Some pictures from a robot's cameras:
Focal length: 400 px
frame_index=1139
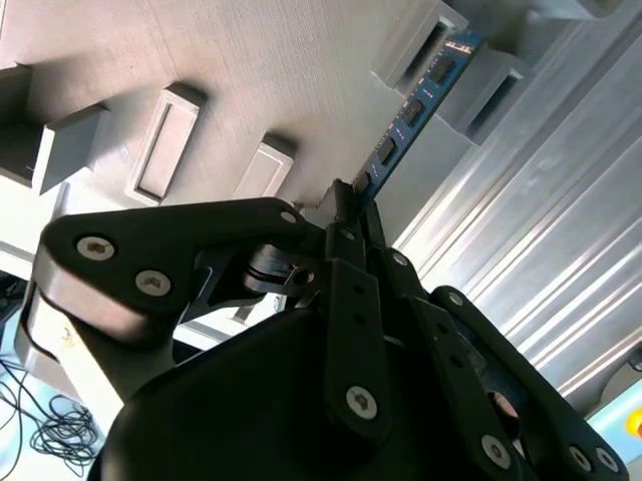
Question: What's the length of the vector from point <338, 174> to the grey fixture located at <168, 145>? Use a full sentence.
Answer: distance from point <338, 174> to the grey fixture located at <168, 145> is roughly 3.2 inches

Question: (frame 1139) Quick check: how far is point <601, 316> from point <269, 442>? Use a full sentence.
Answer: The actual distance between point <601, 316> and point <269, 442> is close to 10.8 inches.

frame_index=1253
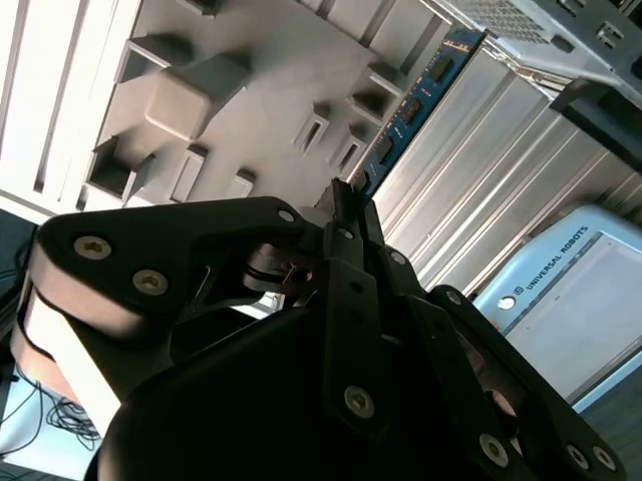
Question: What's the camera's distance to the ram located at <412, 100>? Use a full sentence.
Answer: The ram located at <412, 100> sits 5.8 inches from the camera.

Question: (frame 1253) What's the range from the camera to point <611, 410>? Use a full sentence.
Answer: From the look of it, point <611, 410> is 75.9 inches from the camera.

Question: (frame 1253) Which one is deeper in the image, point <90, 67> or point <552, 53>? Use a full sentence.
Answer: Between point <552, 53> and point <90, 67>, the object deeper in the scene is point <90, 67>.

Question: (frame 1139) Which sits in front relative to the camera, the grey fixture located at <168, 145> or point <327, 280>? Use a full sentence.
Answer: Comparing the grey fixture located at <168, 145> and point <327, 280>, the smaller distance from the camera belongs to point <327, 280>.

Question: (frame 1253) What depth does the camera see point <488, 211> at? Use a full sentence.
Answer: Seen from the camera, point <488, 211> lies at a depth of 15.3 inches.

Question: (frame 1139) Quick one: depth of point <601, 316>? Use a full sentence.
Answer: The distance from the camera to point <601, 316> is 10.1 inches.

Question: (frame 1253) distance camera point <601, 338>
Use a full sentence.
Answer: From the look of it, point <601, 338> is 17.8 inches from the camera.

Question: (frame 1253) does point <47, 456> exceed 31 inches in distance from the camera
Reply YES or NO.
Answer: YES

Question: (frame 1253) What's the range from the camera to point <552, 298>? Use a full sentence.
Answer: Point <552, 298> is at a depth of 16.0 inches.

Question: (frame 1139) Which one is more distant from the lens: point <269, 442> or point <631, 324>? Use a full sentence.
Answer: Comparing how far point <269, 442> and point <631, 324> are from the camera, the farther is point <631, 324>.

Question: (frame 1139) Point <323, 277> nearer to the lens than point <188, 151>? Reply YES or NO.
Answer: YES

